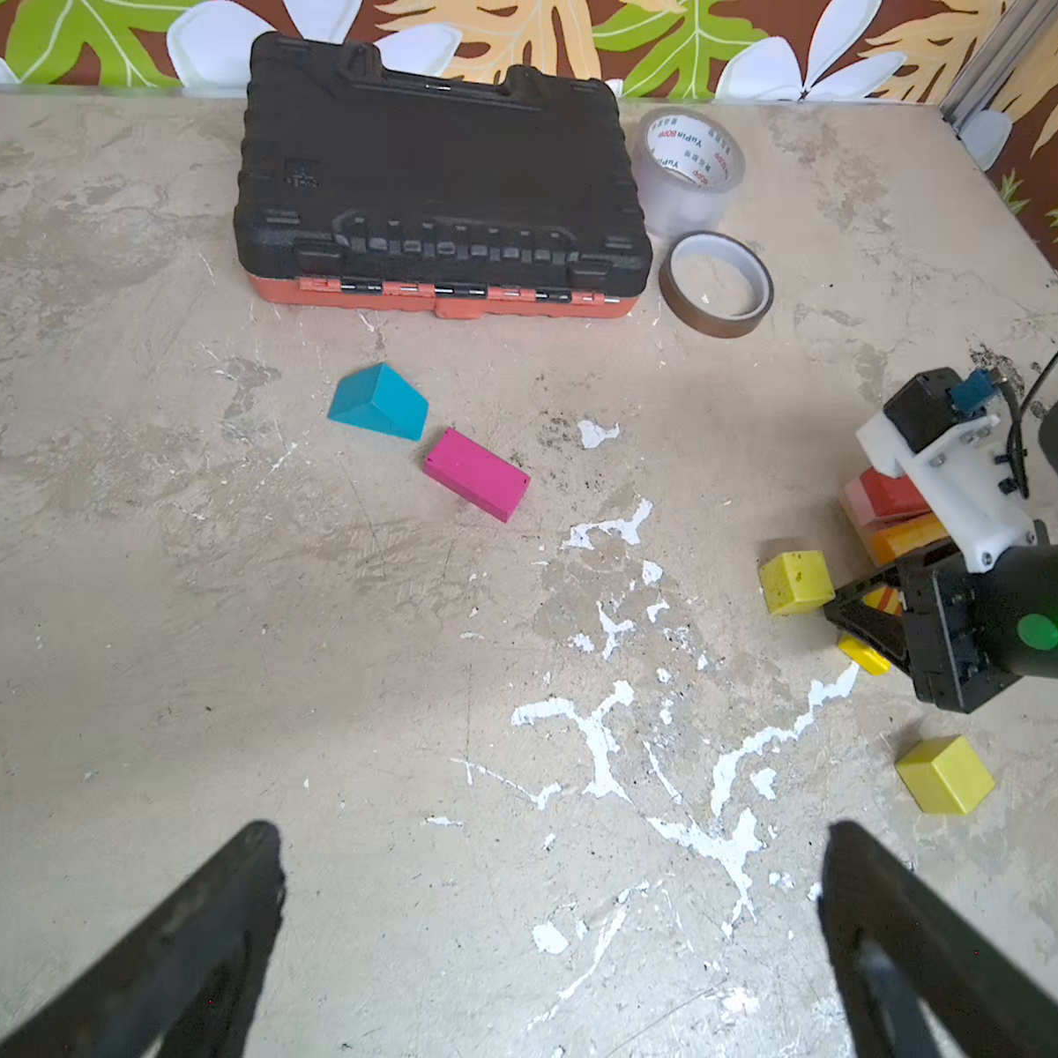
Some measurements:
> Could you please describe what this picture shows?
A worn, scratched tabletop holds a black and orange case, two rolls of tape and several colourful blocks, with a robotic gripper reaching in from the right and blurry dark gripper fingers at the bottom.
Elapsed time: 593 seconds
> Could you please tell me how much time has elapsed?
The elapsed time is 593 seconds.
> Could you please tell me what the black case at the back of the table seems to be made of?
It seems to be made of hard plastic.
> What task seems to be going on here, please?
Handling or sorting colourful blocks
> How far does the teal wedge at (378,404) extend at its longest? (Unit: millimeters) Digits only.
56
